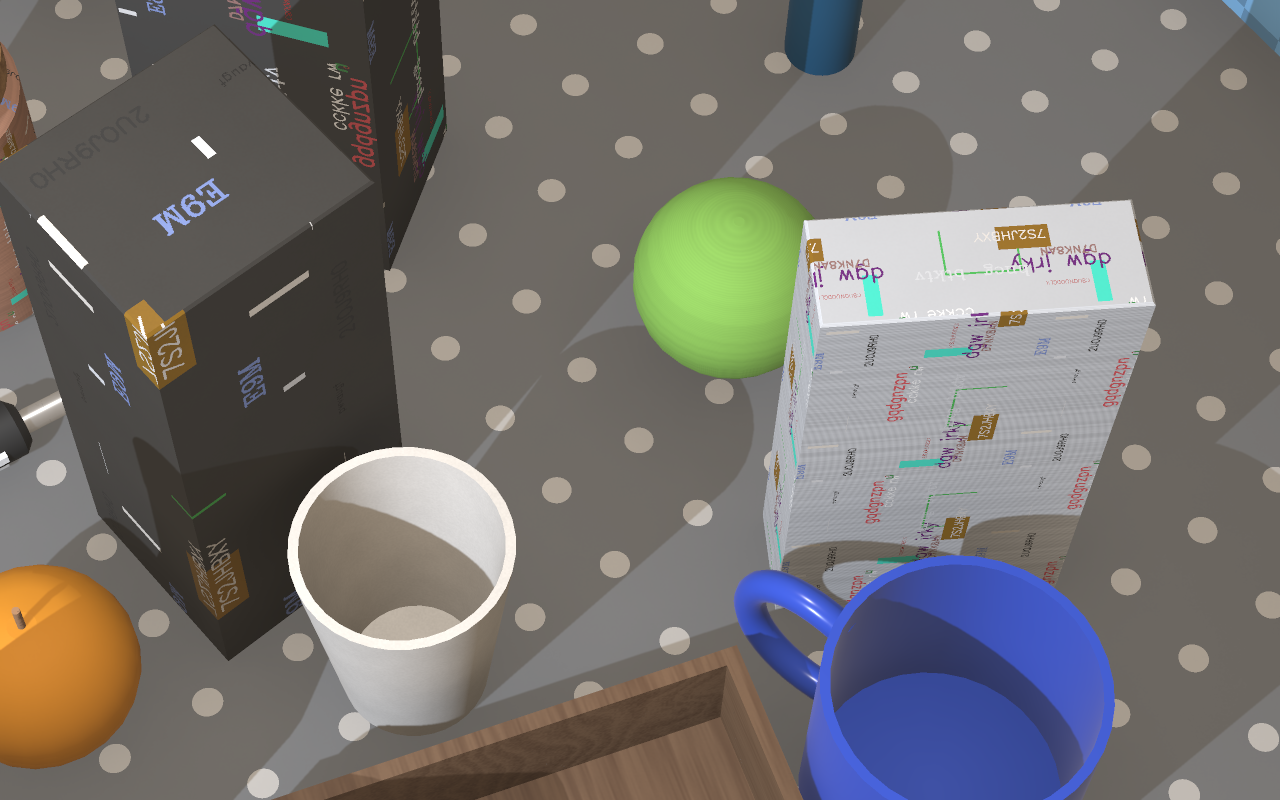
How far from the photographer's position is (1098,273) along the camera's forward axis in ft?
2.375

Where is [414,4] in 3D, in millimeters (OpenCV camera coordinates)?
(-72, -127, 860)

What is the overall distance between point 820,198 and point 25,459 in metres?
0.288

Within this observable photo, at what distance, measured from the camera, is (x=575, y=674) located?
0.849 meters

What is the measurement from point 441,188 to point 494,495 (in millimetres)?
190

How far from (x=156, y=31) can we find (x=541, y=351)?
169 millimetres

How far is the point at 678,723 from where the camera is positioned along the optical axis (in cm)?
83.2

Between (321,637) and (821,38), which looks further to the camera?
(821,38)

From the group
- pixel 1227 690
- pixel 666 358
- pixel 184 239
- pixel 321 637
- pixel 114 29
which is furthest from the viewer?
pixel 114 29

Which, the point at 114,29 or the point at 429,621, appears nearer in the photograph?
the point at 429,621

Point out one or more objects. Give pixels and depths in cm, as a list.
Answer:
- box (950, 387): 74.8 cm
- cup (405, 581): 84.4 cm

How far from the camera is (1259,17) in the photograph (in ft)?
3.216

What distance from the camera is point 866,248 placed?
0.726 meters

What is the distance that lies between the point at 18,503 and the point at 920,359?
31.7 centimetres

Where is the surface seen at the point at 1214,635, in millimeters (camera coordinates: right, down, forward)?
(185, 76, 862)

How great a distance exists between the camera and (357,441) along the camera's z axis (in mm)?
805

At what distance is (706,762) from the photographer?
832 mm

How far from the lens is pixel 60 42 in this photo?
0.971m
